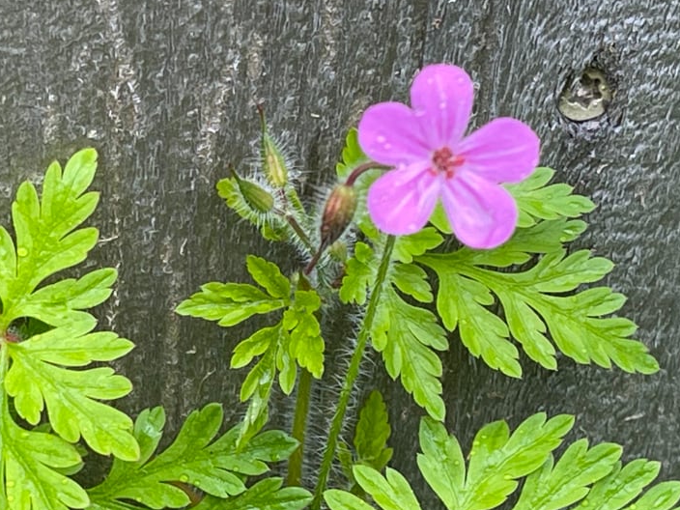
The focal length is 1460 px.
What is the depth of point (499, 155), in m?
0.139
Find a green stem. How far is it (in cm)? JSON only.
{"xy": [351, 376], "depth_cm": 16.1}
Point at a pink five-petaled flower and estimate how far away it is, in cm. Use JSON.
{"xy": [445, 161], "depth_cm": 14.0}
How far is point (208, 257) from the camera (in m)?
0.167
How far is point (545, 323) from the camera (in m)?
0.163
